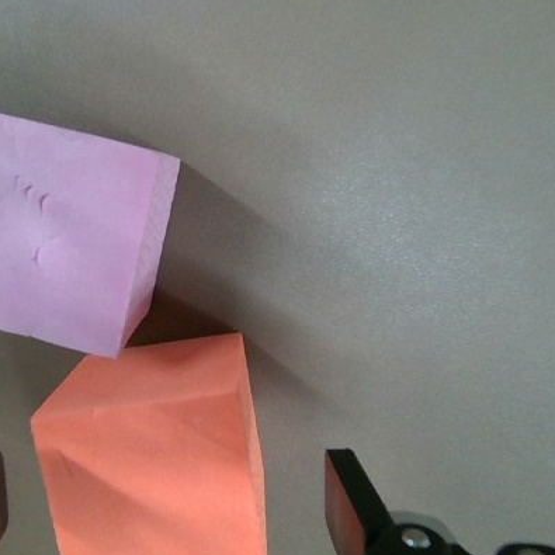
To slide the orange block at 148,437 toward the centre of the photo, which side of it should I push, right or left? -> left
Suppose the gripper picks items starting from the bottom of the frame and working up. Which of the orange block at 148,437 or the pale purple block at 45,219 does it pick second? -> the pale purple block
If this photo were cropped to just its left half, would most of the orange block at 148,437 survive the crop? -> yes
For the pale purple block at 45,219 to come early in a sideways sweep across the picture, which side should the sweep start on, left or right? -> left
